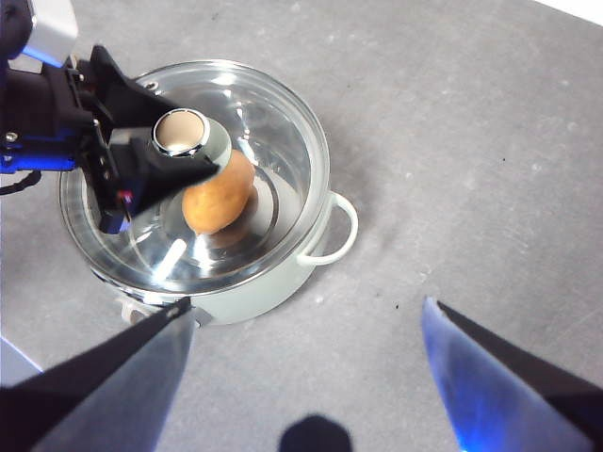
1. Where should a highlight box go to cover the knob at (181,132), left or right?
[1] right
[2] left
[2] left
2. If this image is rotated 90 degrees counterclockwise, would the knob at (181,132) end up below or above the gripper?
[1] below
[2] above
[1] below
3. Seen from the wrist camera, if a straight sideways move brings the gripper against the potato at (219,197), which side of the potato at (219,197), left or right, gets touched?
[1] left
[2] right
[2] right
